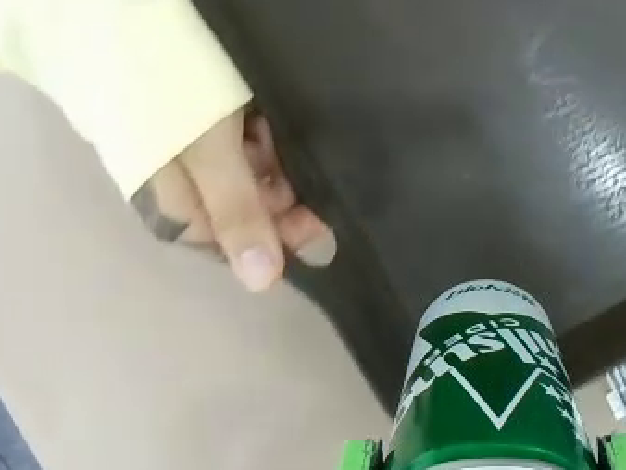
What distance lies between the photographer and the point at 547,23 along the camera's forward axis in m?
0.284

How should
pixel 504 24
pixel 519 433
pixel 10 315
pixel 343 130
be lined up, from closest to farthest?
pixel 519 433
pixel 504 24
pixel 343 130
pixel 10 315

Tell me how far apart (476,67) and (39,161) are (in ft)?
1.296

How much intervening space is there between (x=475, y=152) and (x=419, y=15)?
0.069m

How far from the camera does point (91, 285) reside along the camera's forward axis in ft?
1.788

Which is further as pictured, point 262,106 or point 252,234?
point 262,106

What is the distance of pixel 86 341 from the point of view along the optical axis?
0.556m

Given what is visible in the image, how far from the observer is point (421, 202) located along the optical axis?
0.311 meters

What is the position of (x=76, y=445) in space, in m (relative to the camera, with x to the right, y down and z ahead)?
(-0.223, 0.191, 0.579)

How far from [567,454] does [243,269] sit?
0.186 meters

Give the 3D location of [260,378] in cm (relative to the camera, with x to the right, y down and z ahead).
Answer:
(-4.2, 11.2, 51.7)

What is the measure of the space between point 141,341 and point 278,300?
128 mm

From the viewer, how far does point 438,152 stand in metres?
0.306

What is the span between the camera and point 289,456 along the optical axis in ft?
1.710

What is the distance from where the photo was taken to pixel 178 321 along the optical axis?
0.527 metres

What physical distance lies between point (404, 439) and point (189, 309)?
0.406 metres

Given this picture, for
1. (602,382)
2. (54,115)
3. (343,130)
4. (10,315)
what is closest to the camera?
(343,130)

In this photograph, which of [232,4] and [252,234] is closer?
[252,234]

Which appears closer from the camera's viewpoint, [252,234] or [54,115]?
[252,234]

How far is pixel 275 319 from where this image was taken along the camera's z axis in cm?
50.5

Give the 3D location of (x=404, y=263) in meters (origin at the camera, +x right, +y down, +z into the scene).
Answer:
(0.043, 0.014, 0.317)

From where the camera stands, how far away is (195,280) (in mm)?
518

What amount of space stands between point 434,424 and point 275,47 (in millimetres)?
233
